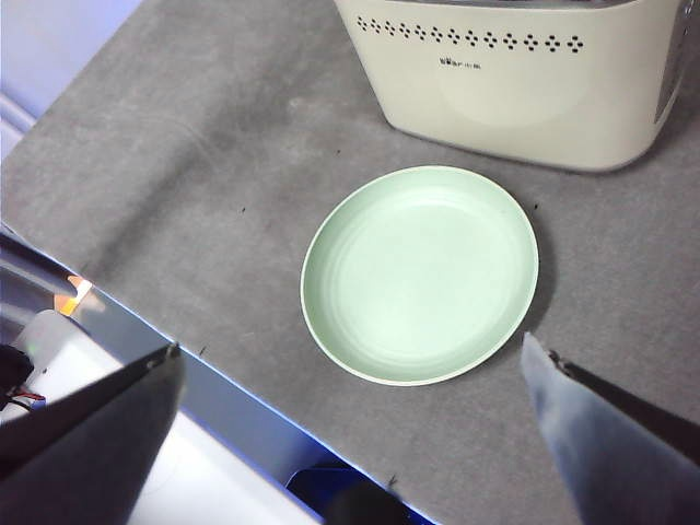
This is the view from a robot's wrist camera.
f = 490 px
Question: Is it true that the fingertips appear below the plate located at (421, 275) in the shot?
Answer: Yes

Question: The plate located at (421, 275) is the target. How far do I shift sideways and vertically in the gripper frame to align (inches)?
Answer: 2.2 inches to the right, 3.6 inches down

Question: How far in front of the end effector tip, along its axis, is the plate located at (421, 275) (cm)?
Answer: Around 27.7 centimetres

